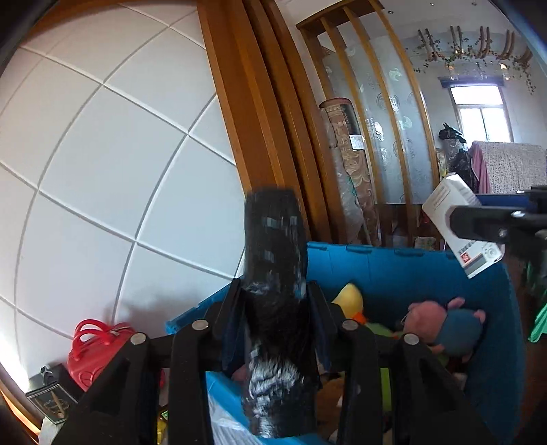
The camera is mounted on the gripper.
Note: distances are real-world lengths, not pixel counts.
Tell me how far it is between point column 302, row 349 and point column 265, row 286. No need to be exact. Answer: ~4 centimeters
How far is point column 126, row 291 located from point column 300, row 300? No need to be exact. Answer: ~68 centimeters
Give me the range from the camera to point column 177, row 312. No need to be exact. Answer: ~66 centimeters
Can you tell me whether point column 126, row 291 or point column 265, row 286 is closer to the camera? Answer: Point column 265, row 286
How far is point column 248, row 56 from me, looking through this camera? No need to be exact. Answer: ~60 centimeters
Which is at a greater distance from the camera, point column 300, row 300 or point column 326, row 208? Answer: Point column 326, row 208
